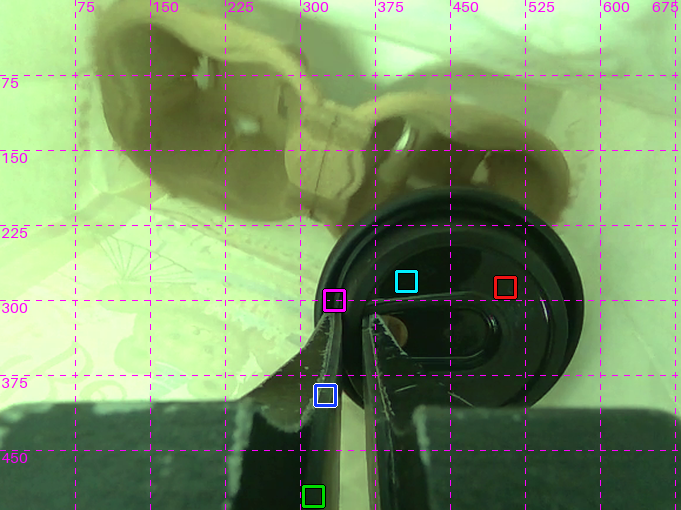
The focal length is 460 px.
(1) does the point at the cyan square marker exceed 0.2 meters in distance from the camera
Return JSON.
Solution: {"answer": false}
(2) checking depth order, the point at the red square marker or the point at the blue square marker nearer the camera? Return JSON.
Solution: {"answer": "point at the blue square marker"}
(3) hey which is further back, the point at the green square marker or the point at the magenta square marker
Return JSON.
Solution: {"answer": "point at the magenta square marker"}
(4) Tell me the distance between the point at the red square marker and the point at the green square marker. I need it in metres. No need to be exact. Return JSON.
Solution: {"answer_m": 0.10}
